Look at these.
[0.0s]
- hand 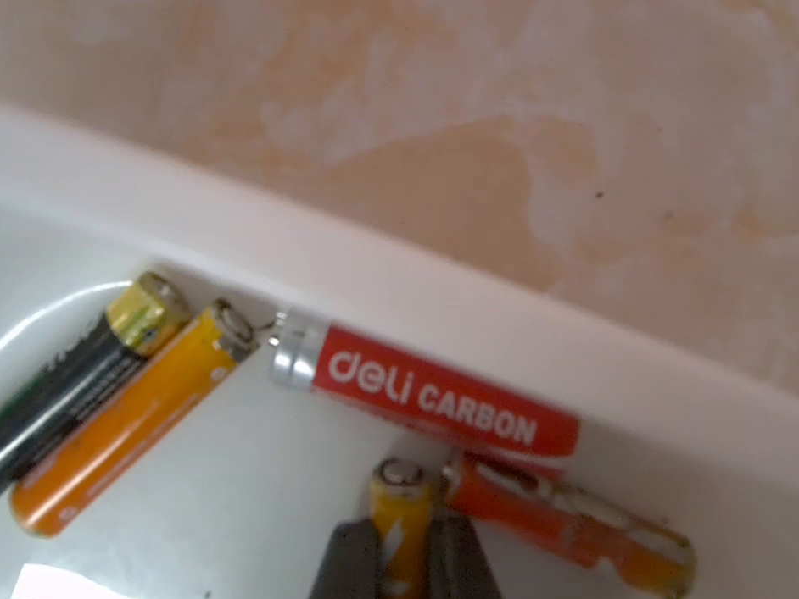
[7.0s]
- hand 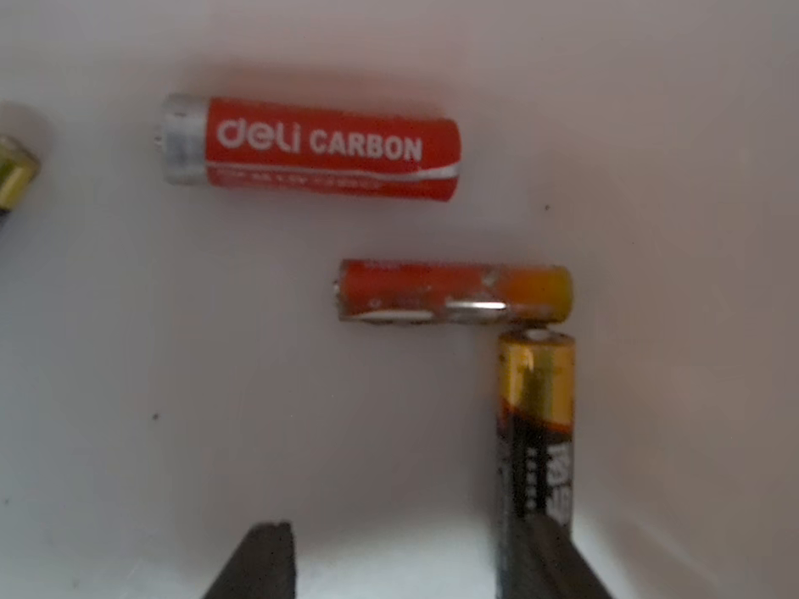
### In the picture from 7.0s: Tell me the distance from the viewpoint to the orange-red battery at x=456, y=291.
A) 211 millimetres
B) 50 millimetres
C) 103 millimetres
C) 103 millimetres

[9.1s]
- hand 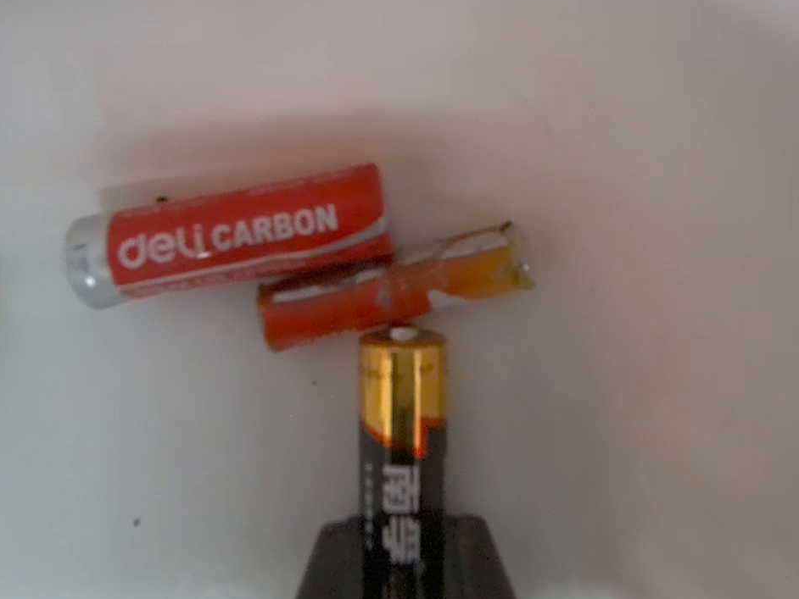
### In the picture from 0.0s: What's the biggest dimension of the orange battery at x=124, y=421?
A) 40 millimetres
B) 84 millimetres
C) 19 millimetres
A) 40 millimetres

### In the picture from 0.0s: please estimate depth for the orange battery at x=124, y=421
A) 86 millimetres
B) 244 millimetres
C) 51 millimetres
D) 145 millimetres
A) 86 millimetres

